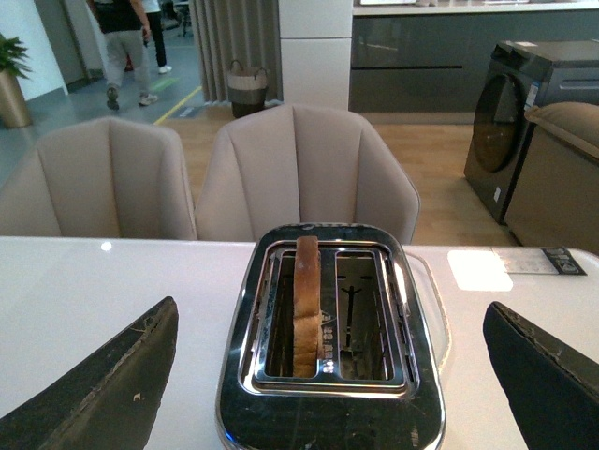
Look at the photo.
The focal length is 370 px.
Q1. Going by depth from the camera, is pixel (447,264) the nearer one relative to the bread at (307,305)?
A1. No

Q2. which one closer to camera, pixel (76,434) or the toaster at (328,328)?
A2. pixel (76,434)

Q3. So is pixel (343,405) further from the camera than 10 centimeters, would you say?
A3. Yes

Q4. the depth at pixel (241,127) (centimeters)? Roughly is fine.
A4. It's 84 centimeters away.

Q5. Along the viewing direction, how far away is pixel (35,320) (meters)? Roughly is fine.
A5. About 0.57 meters.

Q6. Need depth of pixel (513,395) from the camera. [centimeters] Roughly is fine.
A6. It's about 9 centimeters away.

